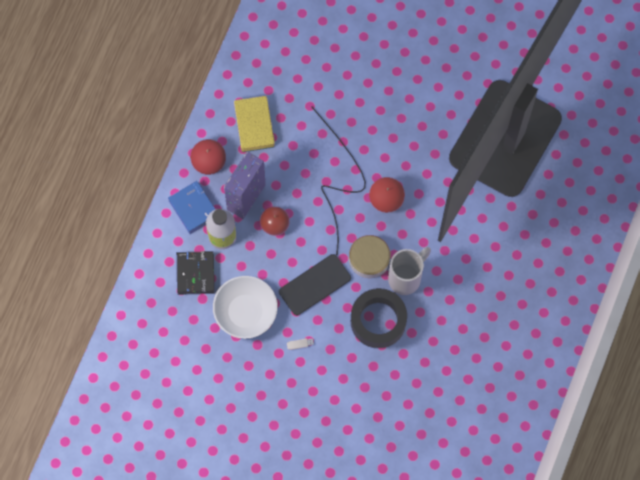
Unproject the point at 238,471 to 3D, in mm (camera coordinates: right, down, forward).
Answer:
(-162, 462, 4178)

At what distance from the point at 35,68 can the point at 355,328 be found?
1.341m

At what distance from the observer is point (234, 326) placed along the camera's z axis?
13.946 ft

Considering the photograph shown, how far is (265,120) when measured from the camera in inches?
171.28

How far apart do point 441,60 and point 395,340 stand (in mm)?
621

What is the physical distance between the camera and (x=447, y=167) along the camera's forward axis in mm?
4355

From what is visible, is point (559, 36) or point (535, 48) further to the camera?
point (559, 36)

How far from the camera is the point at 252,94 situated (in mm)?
4397

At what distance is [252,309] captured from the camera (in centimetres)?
426.5

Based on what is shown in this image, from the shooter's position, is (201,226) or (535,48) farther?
(201,226)

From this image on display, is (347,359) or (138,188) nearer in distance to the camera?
(347,359)

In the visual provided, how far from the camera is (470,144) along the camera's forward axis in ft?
14.298

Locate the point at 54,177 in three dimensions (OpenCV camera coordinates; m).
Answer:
(-0.641, -0.151, 5.056)

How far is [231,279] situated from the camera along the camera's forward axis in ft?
13.930

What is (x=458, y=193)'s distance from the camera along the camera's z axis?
3984 mm

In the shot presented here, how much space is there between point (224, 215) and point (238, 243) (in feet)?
0.482

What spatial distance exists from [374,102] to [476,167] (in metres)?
0.417
